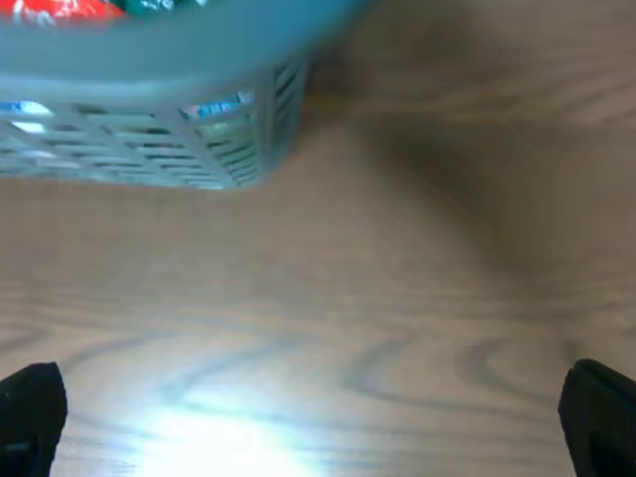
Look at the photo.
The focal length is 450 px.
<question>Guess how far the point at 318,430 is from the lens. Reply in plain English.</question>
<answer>13.6 inches, roughly.</answer>
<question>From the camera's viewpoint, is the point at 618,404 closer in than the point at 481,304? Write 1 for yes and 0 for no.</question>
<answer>1</answer>
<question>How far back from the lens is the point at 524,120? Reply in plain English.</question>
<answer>Somewhere near 15.0 inches.</answer>
